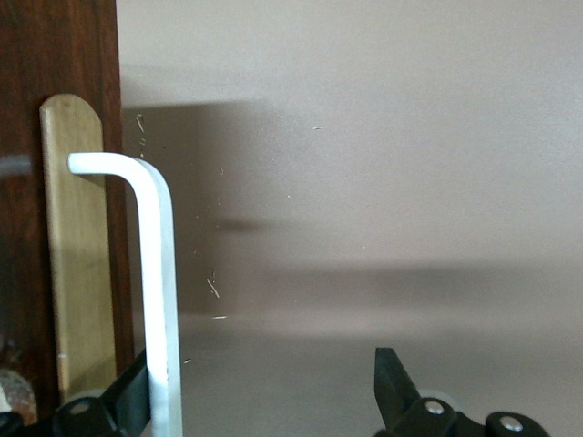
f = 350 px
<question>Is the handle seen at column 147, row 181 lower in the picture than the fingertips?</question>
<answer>No.</answer>
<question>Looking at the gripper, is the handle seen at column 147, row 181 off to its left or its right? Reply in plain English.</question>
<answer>To center on the handle seen at column 147, row 181, the arm must translate left.</answer>
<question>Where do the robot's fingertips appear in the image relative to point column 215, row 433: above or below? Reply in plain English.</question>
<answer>The robot's fingertips appear above point column 215, row 433 in the image.</answer>
